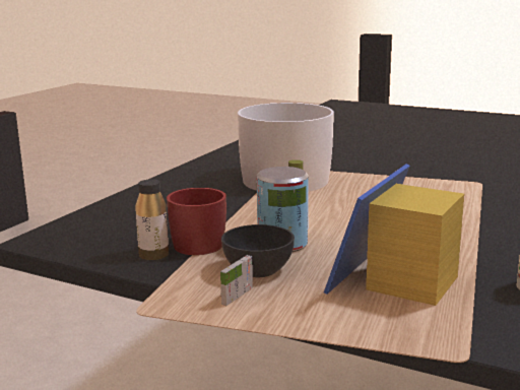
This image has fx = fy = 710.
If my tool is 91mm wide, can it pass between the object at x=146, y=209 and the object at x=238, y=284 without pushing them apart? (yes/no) Yes
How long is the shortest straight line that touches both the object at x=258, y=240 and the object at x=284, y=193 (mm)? 11
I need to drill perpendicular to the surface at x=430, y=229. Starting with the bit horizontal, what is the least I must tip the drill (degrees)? 0
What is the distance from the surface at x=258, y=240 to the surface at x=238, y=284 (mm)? 130
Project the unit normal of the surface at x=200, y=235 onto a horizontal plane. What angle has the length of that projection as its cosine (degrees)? 6
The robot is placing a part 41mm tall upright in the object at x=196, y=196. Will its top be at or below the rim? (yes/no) Yes
